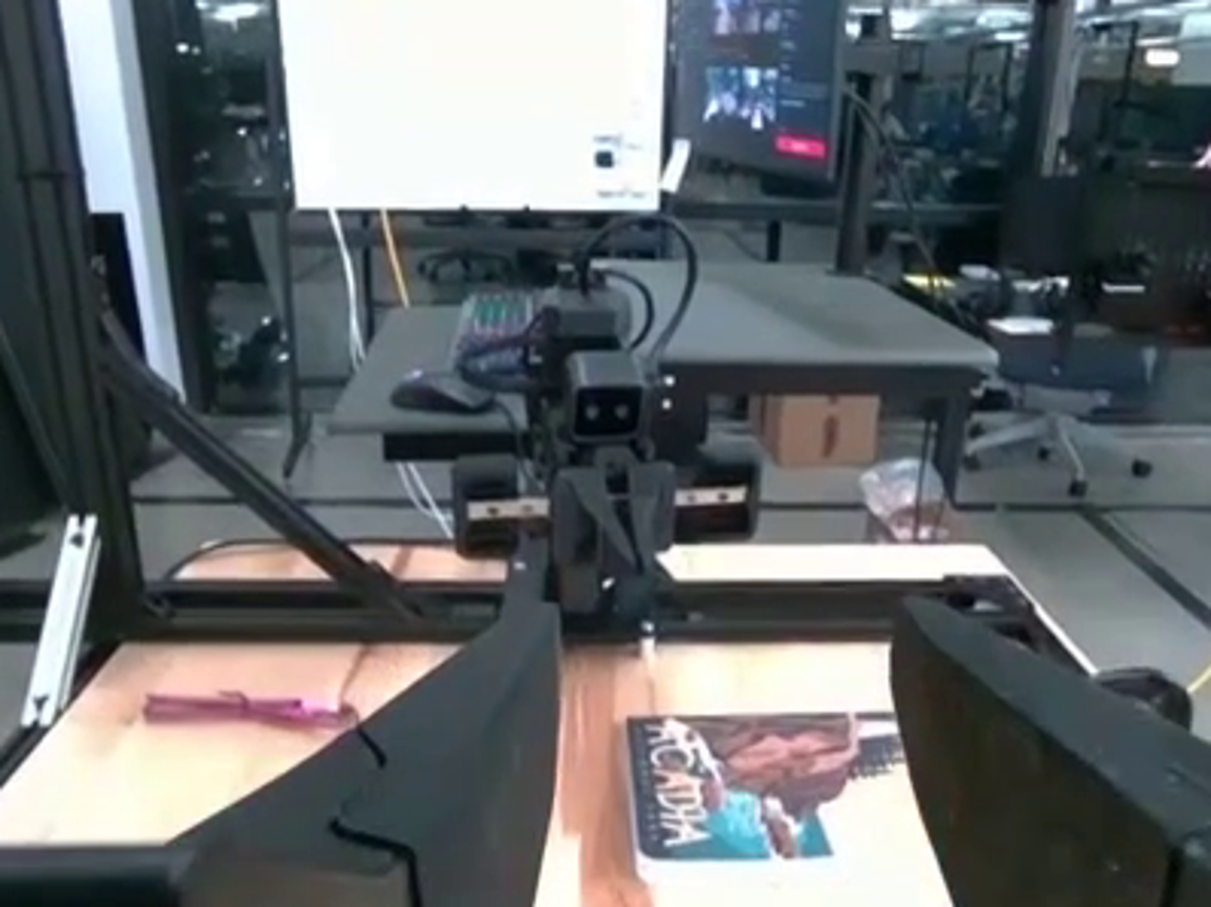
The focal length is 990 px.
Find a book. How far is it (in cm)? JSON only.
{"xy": [737, 777], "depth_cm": 62.3}
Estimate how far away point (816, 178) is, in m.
1.100
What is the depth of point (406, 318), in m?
1.479
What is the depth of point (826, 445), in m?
3.303
